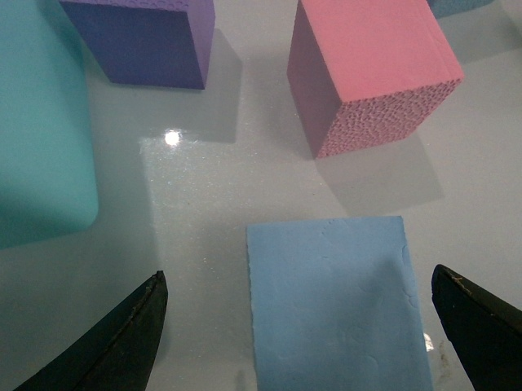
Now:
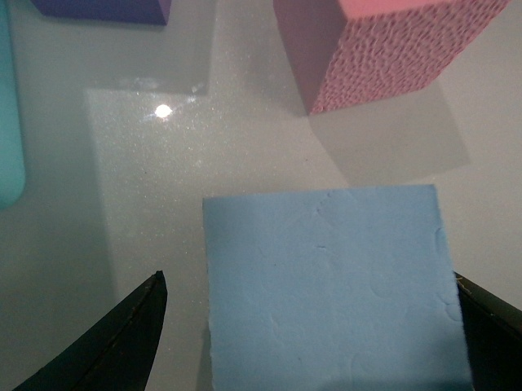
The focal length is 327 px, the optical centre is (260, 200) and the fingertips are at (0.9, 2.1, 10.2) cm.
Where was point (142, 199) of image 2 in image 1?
[186, 224]
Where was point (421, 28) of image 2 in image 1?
[395, 104]
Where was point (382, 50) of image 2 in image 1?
[368, 117]
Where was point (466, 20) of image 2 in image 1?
[428, 98]
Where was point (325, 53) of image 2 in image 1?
[326, 119]
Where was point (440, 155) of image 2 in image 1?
[420, 189]
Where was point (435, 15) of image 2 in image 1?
[403, 97]
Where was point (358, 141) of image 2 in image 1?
[354, 179]
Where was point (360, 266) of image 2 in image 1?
[351, 270]
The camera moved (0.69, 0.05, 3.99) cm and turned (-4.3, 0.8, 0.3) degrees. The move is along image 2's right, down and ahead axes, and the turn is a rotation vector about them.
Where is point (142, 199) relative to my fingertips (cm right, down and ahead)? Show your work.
Match in image 1: (186, 224)
Lens distortion: small
With the camera's turn undone = (186, 224) rotated by (4.3, -0.8, -0.3) degrees = (181, 200)
Parallax in x = 181 - 142 = 39 px
Pixels from centre = 181 - 260 = -79 px
Depth = (focal length · move right - pixels from centre · move ahead) / parallax = (327 · 0.69 - (-79) · 3.99) / 39 = (225.63 - (-315.21)) / 39 = 540.84 / 39 = 13.9 cm
Right of the camera = (x - centre x) · depth / focal length = (142 - 260) · 13.9 / 327 = -5.0 cm
Down from the camera = (y - centre y) · depth / focal length = (199 - 200) · 13.9 / 327 = 0.0 cm
Offset = (right, down, depth) - fingertips = (-5.0, 0.0, 13.9) - (0.9, 2.1, 10.2) = (-5.9, -2.1, 3.7) cm
Is that point where the fingertips would close? no
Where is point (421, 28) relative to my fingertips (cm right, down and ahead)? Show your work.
Match in image 1: (395, 104)
Lens distortion: small
With the camera's turn undone = (395, 104) rotated by (4.3, -0.8, -0.3) degrees = (392, 77)
Parallax in y = 77 - 28 = 49 px
Pixels from centre = 77 - 200 = -123 px
Depth = (focal length · move down - pixels from centre · move ahead) / parallax = (327 · 0.05 - (-123) · 3.99) / 49 = (16.35 - (-490.77)) / 49 = 507.12 / 49 = 10.3 cm
Right of the camera = (x - centre x) · depth / focal length = (421 - 260) · 10.3 / 327 = 5.1 cm
Down from the camera = (y - centre y) · depth / focal length = (28 - 200) · 10.3 / 327 = -5.4 cm
Offset = (right, down, depth) - fingertips = (5.1, -5.4, 10.3) - (0.9, 2.1, 10.2) = (4.2, -7.5, 0.1) cm
Is that point where the fingertips would close? no
